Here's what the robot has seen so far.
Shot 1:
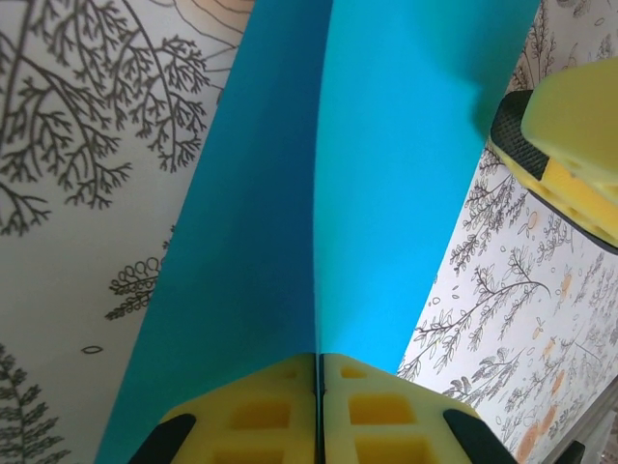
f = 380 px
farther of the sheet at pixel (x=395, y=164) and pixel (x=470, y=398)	Pixel (x=470, y=398)
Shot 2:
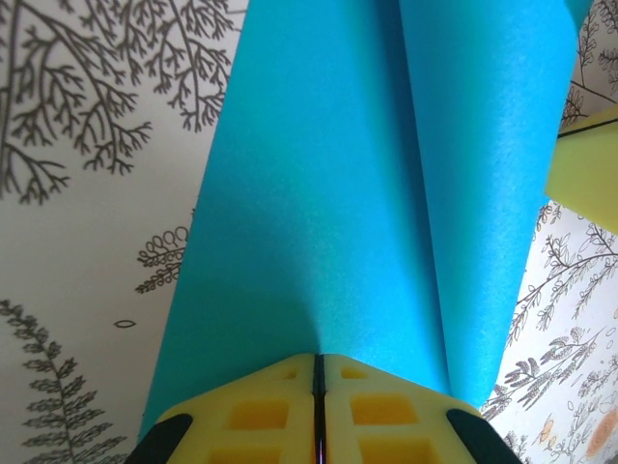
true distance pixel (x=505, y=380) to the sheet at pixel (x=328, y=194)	12.8 cm
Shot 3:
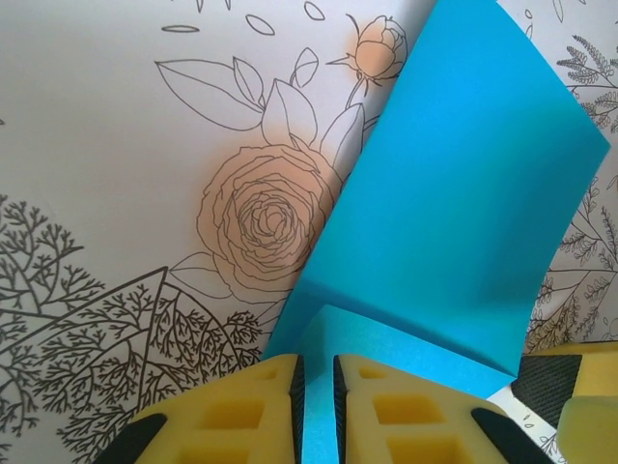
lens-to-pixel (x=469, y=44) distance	11.7 cm
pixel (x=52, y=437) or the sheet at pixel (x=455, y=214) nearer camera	Pixel (x=52, y=437)
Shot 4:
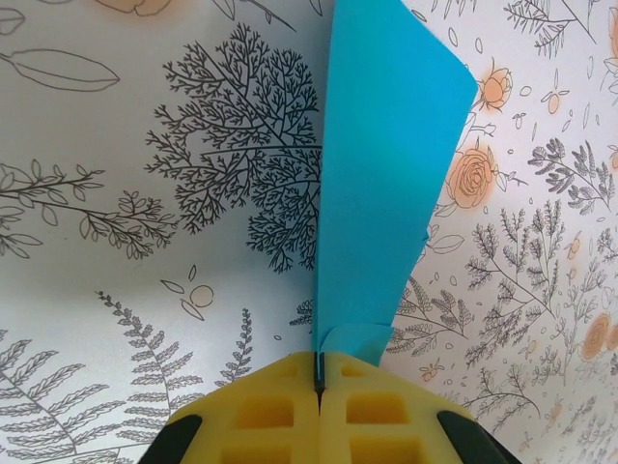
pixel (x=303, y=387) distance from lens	7.2 cm
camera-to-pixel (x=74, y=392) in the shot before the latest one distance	8.2 cm
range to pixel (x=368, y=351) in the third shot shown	11.1 cm
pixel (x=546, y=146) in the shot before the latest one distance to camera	13.8 cm
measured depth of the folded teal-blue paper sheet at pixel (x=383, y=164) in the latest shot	13.2 cm
